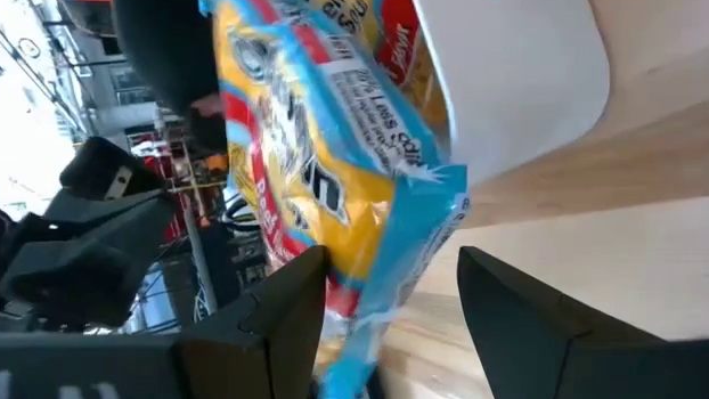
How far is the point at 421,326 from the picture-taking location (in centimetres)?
29.1

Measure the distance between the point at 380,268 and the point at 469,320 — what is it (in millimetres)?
27

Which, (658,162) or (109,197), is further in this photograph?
(109,197)

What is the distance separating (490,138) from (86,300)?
0.719 ft

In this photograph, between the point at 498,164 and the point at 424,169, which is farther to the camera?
the point at 498,164

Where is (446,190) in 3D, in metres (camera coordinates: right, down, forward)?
(0.021, -0.002, 0.085)

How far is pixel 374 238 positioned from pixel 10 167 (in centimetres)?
415.7

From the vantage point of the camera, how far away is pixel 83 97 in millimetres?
3323

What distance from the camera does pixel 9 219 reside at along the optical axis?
8.60 inches

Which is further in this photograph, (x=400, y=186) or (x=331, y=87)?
(x=331, y=87)

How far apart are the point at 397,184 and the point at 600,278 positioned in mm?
115

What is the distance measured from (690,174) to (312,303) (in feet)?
0.401

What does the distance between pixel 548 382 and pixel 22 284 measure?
23.1 cm

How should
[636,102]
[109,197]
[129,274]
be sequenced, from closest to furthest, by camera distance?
[636,102] < [129,274] < [109,197]

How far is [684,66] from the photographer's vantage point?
107mm

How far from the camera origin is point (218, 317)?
0.214ft

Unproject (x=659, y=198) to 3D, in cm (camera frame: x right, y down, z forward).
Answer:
(10.3, 0.0, 12.1)

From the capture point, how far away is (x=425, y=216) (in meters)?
0.086

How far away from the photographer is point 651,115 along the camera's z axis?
118 mm

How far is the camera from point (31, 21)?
10.178 ft

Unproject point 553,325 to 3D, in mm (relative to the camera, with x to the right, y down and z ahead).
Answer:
(34, 21, 61)

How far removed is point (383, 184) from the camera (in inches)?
3.39

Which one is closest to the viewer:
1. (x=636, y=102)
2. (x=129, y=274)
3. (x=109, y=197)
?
(x=636, y=102)
